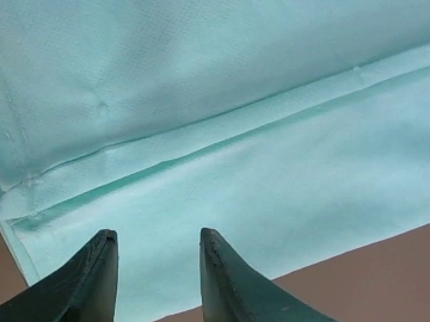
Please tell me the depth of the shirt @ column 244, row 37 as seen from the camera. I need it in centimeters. It's about 19.9 cm away.
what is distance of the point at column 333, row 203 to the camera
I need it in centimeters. It's roughly 25.9 cm from the lens.
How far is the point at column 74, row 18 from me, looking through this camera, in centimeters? The depth is 17.2 cm.
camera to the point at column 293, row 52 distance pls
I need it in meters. 0.211 m from the camera.
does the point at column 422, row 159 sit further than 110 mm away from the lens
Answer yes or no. Yes.
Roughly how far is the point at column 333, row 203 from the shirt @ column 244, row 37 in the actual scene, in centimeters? Around 10.8 cm.
